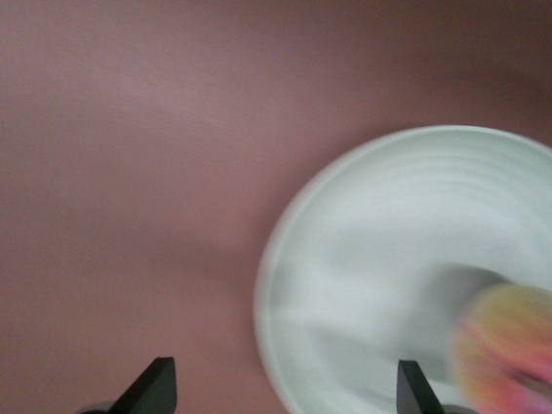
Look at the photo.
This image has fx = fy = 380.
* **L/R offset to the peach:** 11.8 cm right.
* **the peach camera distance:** 18.5 cm.
